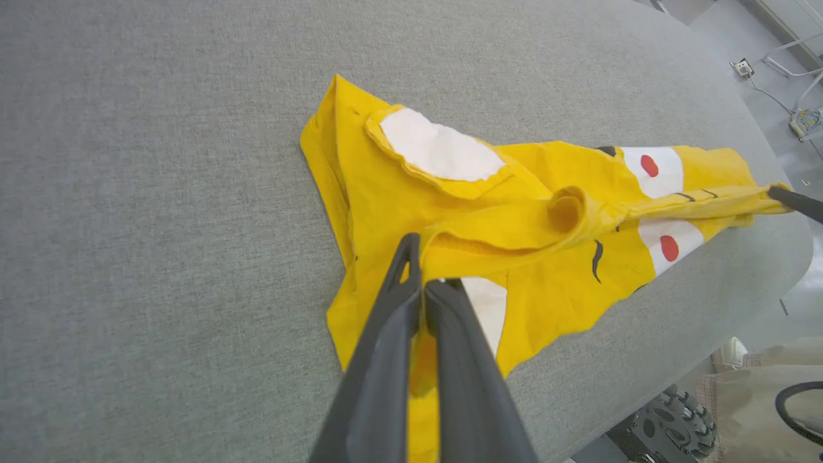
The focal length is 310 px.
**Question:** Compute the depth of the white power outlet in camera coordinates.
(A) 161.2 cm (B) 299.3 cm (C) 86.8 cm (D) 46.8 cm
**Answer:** A

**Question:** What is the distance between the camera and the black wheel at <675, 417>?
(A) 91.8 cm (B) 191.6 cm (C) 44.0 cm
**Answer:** C

